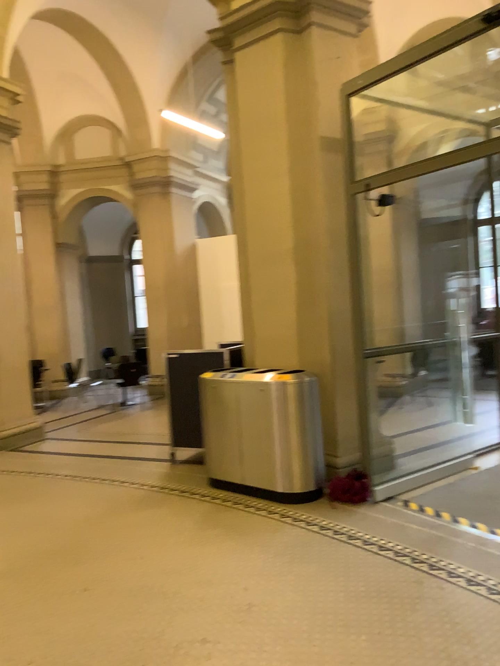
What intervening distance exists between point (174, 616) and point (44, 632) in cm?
65

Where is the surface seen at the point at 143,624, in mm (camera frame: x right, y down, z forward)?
(-544, 1482, 2805)

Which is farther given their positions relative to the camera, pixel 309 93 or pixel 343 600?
pixel 309 93

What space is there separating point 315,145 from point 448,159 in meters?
1.40

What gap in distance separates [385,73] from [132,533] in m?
3.80

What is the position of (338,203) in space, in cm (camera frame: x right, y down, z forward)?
(75, -109, 474)

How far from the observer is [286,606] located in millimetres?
2869

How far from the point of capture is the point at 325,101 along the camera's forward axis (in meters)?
4.84

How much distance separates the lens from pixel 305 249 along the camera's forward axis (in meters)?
4.95

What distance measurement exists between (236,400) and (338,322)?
43.1 inches

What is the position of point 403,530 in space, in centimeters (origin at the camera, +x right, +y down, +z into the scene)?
(101, 133, 369)

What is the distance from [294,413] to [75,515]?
6.26 ft

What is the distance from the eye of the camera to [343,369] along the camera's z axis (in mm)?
4711

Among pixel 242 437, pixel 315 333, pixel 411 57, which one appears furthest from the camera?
pixel 315 333

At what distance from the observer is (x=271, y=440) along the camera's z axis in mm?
4395

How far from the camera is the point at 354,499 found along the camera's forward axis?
4180 millimetres

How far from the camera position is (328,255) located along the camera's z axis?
4.85 m

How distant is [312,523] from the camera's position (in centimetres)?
393

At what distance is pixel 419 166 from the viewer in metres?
3.91

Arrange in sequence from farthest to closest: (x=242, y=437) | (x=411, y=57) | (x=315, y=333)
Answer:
(x=315, y=333), (x=242, y=437), (x=411, y=57)

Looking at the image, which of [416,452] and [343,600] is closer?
[343,600]

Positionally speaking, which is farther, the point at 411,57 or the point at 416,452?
the point at 416,452

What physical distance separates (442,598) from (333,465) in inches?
78.0
